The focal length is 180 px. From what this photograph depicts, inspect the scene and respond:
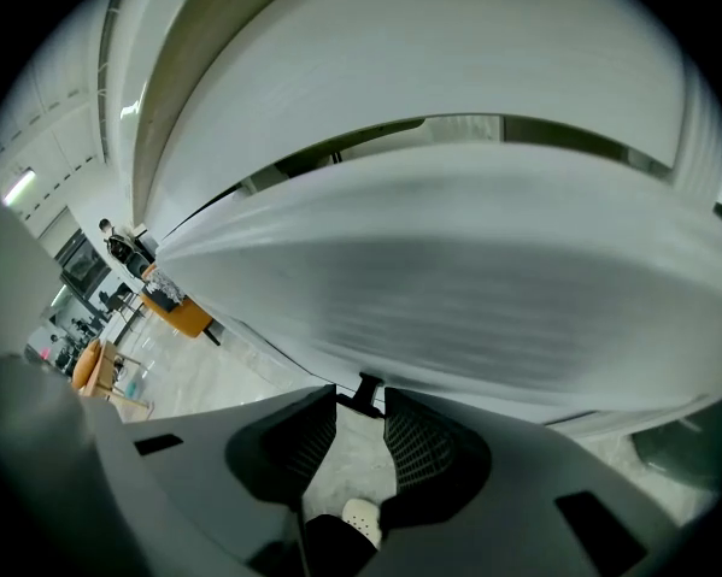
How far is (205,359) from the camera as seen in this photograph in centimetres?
88.7

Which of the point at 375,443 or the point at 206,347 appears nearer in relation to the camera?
the point at 375,443

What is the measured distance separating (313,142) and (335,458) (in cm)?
70.3

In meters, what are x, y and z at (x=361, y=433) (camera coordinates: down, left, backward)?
(0.455, 0.001, -0.477)

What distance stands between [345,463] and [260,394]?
457mm

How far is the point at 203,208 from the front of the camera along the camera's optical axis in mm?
174

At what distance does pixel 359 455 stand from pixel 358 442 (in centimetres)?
4.1

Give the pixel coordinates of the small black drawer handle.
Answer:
[367,390]

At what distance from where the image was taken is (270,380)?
27.30 inches

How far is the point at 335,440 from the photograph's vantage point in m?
0.474

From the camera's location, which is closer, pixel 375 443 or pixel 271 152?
pixel 271 152

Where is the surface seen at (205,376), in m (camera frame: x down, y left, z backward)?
(0.495, 0.901, -0.793)

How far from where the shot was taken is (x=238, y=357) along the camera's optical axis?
32.91 inches

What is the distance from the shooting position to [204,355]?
913mm

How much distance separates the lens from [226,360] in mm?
838

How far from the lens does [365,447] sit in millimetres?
441

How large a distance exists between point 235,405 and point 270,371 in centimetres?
23.8
